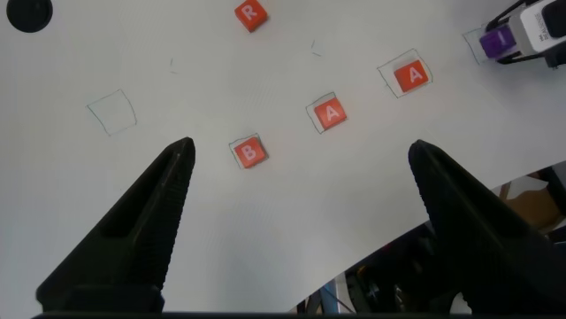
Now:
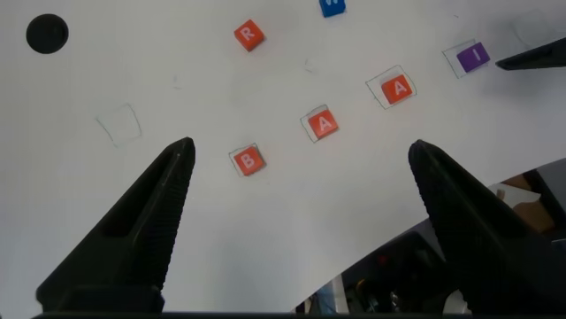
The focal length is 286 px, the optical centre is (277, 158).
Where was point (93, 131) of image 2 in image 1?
[84, 119]
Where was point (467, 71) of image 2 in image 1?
[489, 56]
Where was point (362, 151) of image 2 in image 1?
[371, 144]
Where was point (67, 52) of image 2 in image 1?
[52, 31]
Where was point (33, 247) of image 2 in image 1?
[26, 240]
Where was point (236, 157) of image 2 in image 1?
[237, 148]
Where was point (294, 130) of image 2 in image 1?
[298, 120]
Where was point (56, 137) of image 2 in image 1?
[44, 125]
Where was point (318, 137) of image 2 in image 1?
[325, 128]
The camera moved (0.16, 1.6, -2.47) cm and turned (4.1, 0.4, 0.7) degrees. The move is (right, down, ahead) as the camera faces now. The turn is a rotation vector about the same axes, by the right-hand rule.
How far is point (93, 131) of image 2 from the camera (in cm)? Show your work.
Same point in image 1: (84, 119)
Lens distortion: small
With the camera's turn undone = (84, 119) rotated by (-4.1, -0.4, -0.7) degrees = (82, 142)
Parallax in x = 82 - 93 = -11 px
Pixels from centre = 82 - 277 = -195 px
Depth = (focal length * move right - pixels from centre * move ahead) / parallax = (286 * 0.16 - (-195) * (-2.47)) / (-11) = (45.76 - 481.65) / (-11) = -435.89 / (-11) = 39.6 cm
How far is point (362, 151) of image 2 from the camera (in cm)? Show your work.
Same point in image 1: (371, 144)
Lens distortion: small
With the camera's turn undone = (371, 144) rotated by (-4.1, -0.4, -0.7) degrees = (369, 163)
Parallax in y = 163 - 151 = 12 px
Pixels from centre = 163 - 158 = 5 px
Depth = (focal length * move down - pixels from centre * move ahead) / parallax = (286 * 1.6 - 5 * (-2.47)) / 12 = (457.6 - (-12.35)) / 12 = 469.95 / 12 = 39.2 cm
